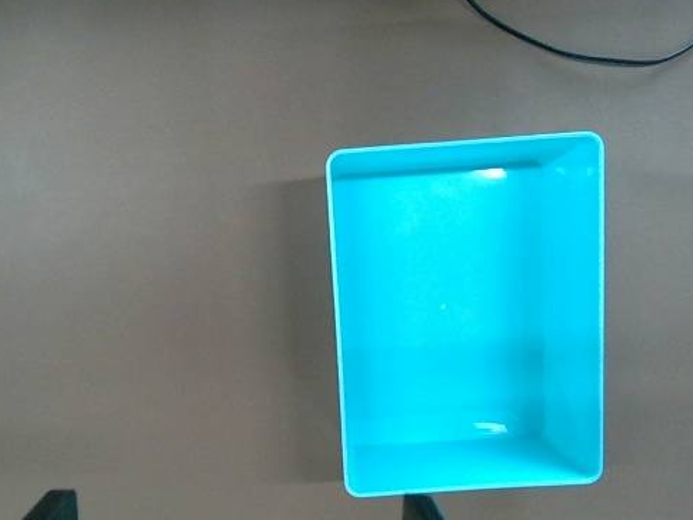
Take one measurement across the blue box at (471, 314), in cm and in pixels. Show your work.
Real size ≈ 25.5 cm
Endpoints: (336, 322), (601, 307)
Apparent size = √((601 - 336)² + (322 - 307)²) = 265 px
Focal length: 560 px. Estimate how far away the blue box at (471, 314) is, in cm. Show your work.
Depth = focal length · real size / apparent size = 560 · 25.5 / 265 = 53.9 cm
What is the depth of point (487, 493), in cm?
62.0
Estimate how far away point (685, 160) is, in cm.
57.1
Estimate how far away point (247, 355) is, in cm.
60.8
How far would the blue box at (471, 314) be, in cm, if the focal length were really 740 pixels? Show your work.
Depth = focal length · real size / apparent size = 740 · 25.5 / 265 = 71.2 cm
